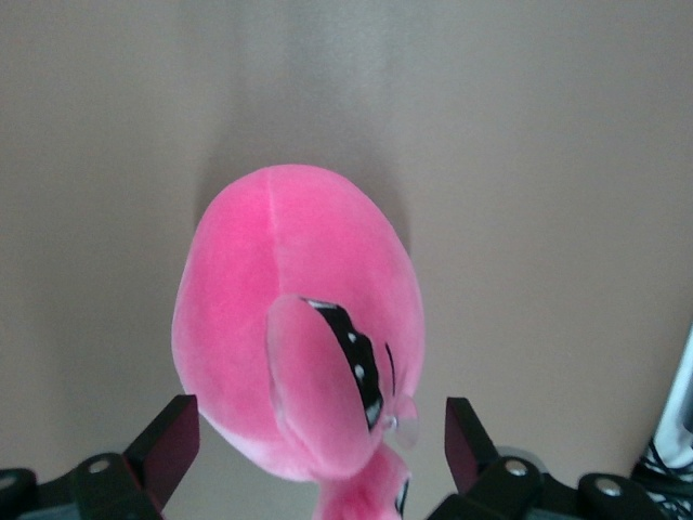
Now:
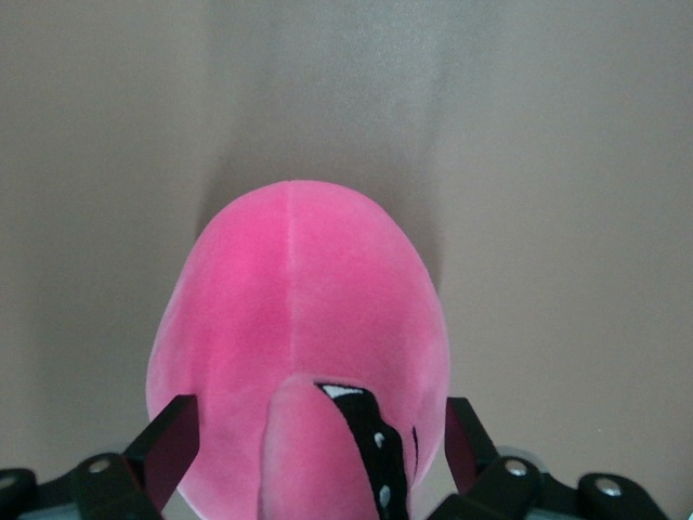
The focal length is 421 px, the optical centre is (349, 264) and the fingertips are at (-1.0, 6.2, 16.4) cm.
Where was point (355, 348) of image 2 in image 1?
[330, 282]
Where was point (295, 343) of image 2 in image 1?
[282, 284]
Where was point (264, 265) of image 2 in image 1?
[253, 231]
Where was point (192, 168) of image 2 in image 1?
[183, 168]
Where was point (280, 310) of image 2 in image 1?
[269, 261]
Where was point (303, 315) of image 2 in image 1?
[287, 263]
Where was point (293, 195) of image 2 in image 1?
[272, 176]
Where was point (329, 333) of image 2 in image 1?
[309, 273]
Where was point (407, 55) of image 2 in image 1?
[356, 50]
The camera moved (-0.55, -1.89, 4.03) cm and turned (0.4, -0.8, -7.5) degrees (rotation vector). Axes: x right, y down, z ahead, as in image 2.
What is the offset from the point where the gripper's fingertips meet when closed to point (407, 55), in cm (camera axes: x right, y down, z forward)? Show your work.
Match in image 1: (356, 50)
Lens distortion: small
Without the rotation = (356, 50) rotated by (-0.4, 0.8, 7.5) degrees = (389, 57)
Shift in x = 389 − 407 = -18 px
Pixels from centre = 389 − 349 = 40 px
Depth = (focal length × move right − pixels from centre × move ahead) / shift = (421 × (-0.55) − 40 × 4.03) / (-18) = (-231.55 − 161.2) / (-18) = -392.75 / (-18) = 21.8 cm
Right of the camera = (x − centre x) × depth / focal length = (407 − 349) × 21.8 / 421 = 3.0 cm
Down from the camera = (y − centre y) × depth / focal length = (55 − 264) × 21.8 / 421 = -10.8 cm
From the fingertips = (right, down, depth) − fingertips = (3.0, -10.8, 21.8) − (-1.0, 6.2, 16.4) = (4.0, -17.0, 5.4) cm
Between the fingers? no
